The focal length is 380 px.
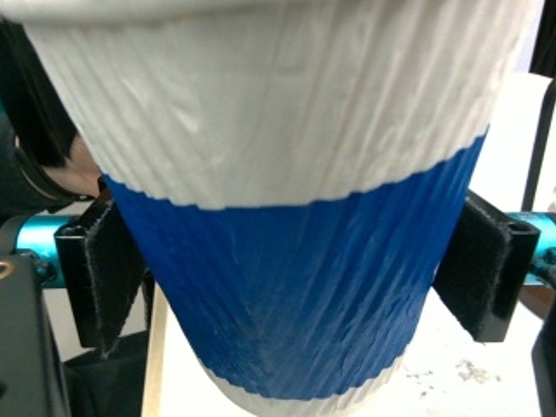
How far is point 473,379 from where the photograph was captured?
0.207 meters

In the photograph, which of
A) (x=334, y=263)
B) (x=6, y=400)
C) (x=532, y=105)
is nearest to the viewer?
(x=6, y=400)

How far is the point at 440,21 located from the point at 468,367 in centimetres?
21.7

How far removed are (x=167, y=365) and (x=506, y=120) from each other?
1.507 feet

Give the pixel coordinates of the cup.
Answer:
(289,244)

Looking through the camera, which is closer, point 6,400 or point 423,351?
point 6,400

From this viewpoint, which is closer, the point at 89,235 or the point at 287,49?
the point at 287,49

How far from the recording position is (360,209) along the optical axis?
0.058 m

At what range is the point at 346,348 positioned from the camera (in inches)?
3.07

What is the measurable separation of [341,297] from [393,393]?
167 mm

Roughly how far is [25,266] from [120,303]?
0.086 feet

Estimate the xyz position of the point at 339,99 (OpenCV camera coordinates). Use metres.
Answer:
(0.007, -0.013, 0.047)

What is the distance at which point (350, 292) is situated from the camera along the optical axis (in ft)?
0.223

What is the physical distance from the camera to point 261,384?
8.4 centimetres

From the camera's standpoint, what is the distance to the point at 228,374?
0.086 m

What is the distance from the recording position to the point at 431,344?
0.226 m

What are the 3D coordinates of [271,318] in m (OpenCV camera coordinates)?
(-0.001, 0.020, 0.069)

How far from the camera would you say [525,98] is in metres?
0.516
